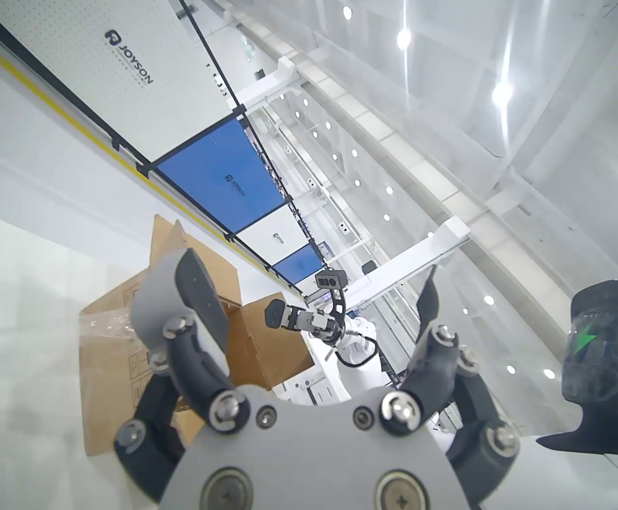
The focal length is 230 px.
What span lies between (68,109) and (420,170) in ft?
19.541

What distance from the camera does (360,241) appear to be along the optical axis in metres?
7.542

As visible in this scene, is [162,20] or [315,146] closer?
[162,20]

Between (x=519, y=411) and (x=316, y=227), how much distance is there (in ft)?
24.444

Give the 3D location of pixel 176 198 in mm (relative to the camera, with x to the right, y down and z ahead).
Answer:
(-1550, -634, 2528)

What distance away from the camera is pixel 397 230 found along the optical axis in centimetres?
723.0

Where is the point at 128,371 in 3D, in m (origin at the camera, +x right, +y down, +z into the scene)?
(-0.265, 0.165, 0.311)

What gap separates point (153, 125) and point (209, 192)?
0.921 metres

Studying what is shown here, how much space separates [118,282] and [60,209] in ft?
3.851

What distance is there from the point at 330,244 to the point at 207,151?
5173 millimetres

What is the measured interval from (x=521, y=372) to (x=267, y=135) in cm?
992.2

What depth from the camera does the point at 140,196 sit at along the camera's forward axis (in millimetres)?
1928

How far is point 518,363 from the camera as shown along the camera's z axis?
218.25 inches

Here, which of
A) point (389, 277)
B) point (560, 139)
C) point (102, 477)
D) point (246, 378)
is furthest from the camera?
point (389, 277)

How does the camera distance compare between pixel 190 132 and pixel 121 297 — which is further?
pixel 190 132

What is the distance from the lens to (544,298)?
4399mm

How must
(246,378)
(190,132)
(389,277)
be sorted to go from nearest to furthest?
(246,378), (190,132), (389,277)

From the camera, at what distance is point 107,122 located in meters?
1.773

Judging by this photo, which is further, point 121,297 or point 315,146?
point 315,146

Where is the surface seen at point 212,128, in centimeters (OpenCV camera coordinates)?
(-102.0, -126.0, 223.2)

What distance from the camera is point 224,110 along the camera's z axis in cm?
216.1

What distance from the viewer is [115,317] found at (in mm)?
359

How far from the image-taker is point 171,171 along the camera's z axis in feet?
7.741
